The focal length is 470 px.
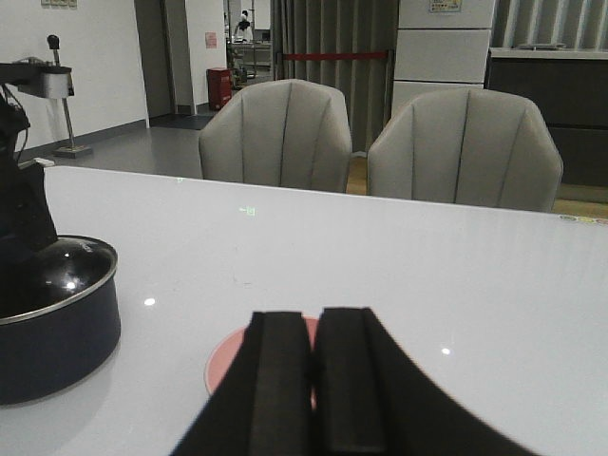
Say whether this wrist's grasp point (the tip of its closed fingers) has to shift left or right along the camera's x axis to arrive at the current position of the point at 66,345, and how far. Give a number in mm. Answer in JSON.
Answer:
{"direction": "left", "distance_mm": 210}

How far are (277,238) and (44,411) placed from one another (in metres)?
0.408

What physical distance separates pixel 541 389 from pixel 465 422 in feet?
1.422

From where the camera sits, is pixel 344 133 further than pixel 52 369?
Yes

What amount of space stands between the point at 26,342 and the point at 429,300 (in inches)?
16.86

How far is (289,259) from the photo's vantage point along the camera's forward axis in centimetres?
67.8

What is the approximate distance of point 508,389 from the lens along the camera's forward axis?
1.432 feet

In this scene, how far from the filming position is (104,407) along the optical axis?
41.3 cm

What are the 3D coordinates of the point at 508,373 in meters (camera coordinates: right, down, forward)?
(0.200, 0.151, 0.454)

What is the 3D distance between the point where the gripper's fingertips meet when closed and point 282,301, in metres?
0.464

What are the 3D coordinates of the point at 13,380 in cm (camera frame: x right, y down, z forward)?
(-24.5, 13.9, 40.1)

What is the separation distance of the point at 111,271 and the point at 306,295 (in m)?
0.237

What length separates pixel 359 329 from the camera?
0.331 feet

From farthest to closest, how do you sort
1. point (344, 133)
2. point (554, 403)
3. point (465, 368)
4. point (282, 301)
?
1. point (344, 133)
2. point (282, 301)
3. point (465, 368)
4. point (554, 403)

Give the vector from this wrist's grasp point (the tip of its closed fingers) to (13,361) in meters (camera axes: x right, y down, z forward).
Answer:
(-0.242, 0.088, 0.276)

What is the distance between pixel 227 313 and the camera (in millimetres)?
547

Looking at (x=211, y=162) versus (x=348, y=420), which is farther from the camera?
(x=211, y=162)

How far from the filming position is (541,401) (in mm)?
421

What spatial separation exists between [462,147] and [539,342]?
2.824 feet

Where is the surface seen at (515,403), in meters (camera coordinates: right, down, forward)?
(0.190, 0.165, 0.420)

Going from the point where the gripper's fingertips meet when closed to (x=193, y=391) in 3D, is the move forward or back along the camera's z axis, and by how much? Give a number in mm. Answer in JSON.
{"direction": "forward", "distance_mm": 315}

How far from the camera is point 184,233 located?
2.521 ft

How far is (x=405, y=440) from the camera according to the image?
0.069 meters

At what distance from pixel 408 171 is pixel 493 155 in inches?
8.52

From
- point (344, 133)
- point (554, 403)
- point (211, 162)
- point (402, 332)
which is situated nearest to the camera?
point (554, 403)

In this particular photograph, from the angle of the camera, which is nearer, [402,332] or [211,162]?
[402,332]

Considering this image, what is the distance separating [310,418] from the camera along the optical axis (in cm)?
7.9
